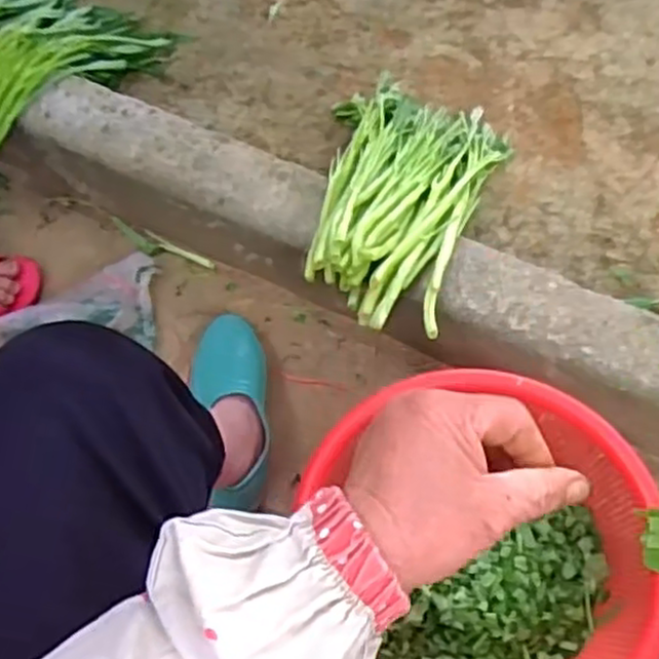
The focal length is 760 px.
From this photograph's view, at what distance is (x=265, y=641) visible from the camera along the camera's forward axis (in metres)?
0.272

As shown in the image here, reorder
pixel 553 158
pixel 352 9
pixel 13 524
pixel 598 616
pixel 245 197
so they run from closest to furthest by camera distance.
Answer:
pixel 13 524, pixel 598 616, pixel 245 197, pixel 553 158, pixel 352 9

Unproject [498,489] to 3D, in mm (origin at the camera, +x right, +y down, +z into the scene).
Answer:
(72, 68, 324)

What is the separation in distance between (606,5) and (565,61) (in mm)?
115

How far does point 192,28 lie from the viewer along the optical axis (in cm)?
104.6

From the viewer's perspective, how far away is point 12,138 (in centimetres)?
94.7

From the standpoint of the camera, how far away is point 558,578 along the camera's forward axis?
753mm

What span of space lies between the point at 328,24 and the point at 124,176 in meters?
0.391

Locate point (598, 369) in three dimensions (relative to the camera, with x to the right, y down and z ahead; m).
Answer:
(0.272, 0.040, 0.775)

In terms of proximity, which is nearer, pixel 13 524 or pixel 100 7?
pixel 13 524

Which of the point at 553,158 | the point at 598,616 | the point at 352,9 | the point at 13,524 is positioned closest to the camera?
the point at 13,524

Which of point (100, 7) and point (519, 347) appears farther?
point (100, 7)

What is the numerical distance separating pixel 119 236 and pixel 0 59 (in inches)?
9.68

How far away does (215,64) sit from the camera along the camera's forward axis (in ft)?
3.406

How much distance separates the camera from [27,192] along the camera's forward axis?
3.428 feet

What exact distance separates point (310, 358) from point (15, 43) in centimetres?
51.5

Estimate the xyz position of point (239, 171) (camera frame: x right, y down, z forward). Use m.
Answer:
(-0.103, -0.179, 0.877)

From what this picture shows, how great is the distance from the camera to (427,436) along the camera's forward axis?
1.022 ft

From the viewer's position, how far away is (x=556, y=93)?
1038mm

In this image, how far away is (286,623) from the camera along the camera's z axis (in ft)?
0.912

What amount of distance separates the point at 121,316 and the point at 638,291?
60.8 centimetres

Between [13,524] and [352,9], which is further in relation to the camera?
[352,9]

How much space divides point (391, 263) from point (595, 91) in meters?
0.449
